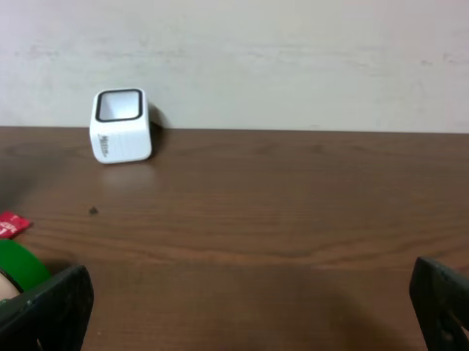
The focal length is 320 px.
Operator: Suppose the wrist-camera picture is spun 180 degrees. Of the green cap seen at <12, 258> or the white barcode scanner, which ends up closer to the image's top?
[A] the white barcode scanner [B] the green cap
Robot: [B]
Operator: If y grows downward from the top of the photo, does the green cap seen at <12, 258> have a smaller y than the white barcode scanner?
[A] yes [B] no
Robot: [B]
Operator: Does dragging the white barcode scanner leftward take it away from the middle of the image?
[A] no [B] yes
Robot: [B]
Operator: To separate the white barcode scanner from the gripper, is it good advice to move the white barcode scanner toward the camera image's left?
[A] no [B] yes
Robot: [B]
